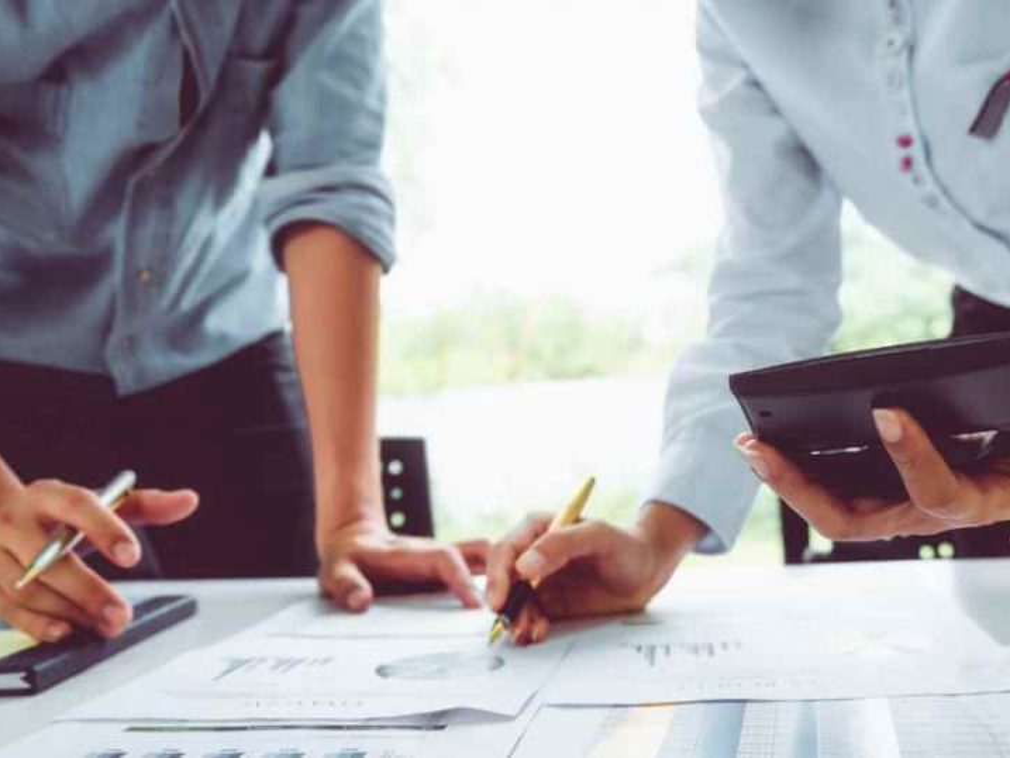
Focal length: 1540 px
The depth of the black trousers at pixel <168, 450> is 141cm.
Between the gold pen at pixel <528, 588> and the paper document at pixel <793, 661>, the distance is 20cm.
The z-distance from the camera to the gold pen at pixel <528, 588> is 101cm.
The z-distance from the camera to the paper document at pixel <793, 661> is 89cm.
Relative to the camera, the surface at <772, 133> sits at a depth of 129cm.
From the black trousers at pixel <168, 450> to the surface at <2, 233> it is 24cm.
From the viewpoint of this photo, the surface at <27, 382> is 139cm away.
